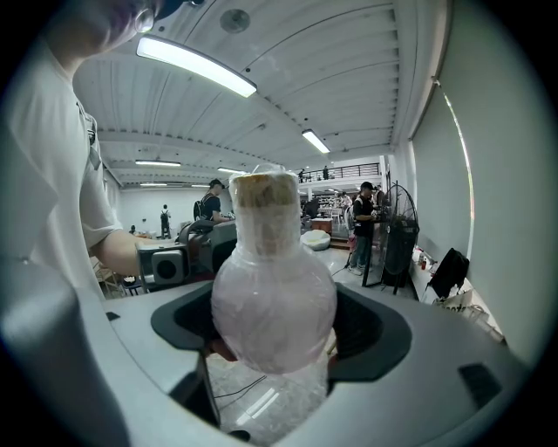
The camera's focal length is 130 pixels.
Depth reading at pixel <265, 254> (meters)? Reply in plain English.
From the lens, pixel <265, 254> is about 0.08 meters away.
Does the panelled ceiling near <288, 104> sit beyond the 1 meter mark from the camera? Reply YES or NO.
YES.
For the log: distance between pixel <328, 237> and the panelled ceiling near <288, 104> (meters)? Reply in plain English.
The distance from pixel <328, 237> to the panelled ceiling near <288, 104> is 3.62 meters.
am i right that pixel <366, 147> is further from camera than pixel <210, 103>
Reply YES or NO.
YES.
Along the viewing direction, how far away is pixel <170, 179> (meters)? Reply in plain English.
By my estimate, pixel <170, 179> is 4.58 meters from the camera.
what's the real distance pixel <210, 103> to pixel <366, 147>
Answer in meters. Reply in plain English.
The straight-line distance between pixel <210, 103> and pixel <366, 147> is 4.16 meters.
